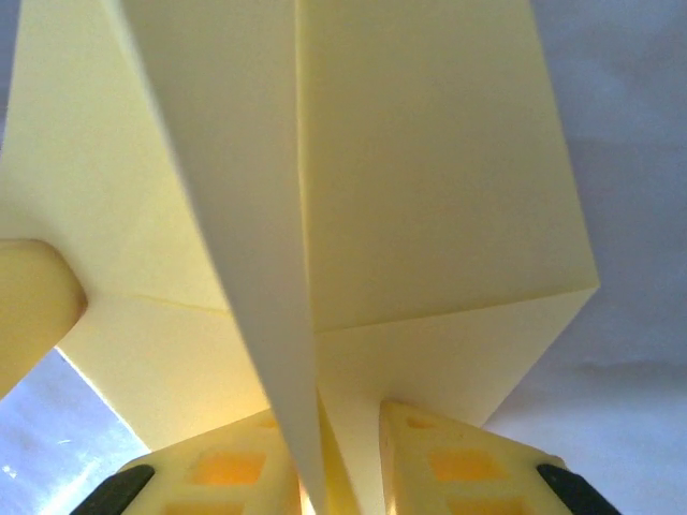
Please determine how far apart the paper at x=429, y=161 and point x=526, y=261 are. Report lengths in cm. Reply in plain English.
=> Going straight from the paper at x=429, y=161 to point x=526, y=261 covers 2.3 cm.
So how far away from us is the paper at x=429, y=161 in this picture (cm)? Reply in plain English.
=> The paper at x=429, y=161 has a depth from the camera of 6.7 cm.
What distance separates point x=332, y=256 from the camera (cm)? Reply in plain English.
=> From the viewpoint of this photo, point x=332, y=256 is 7.5 cm away.
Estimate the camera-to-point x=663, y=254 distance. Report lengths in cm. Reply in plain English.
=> Point x=663, y=254 lies at roughly 6.5 cm from the camera.
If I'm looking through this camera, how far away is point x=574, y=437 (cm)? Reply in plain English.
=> In camera coordinates, point x=574, y=437 has a depth of 8.1 cm.
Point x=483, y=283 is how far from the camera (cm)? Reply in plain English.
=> In this image, the depth of point x=483, y=283 is roughly 7.1 cm.
